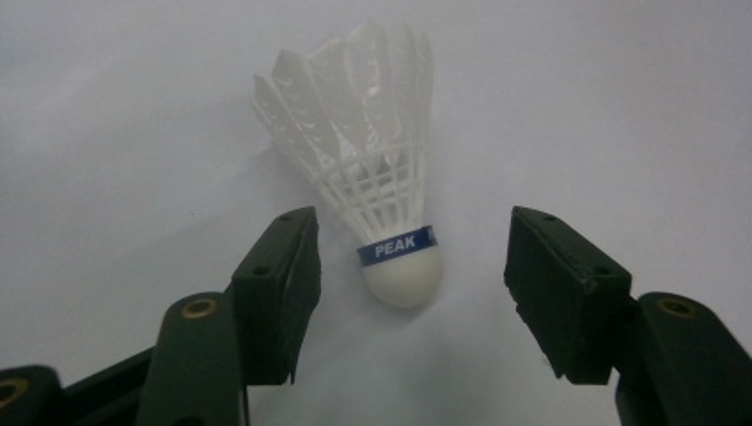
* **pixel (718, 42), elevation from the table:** 0.0 centimetres
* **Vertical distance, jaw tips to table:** 2.7 centimetres
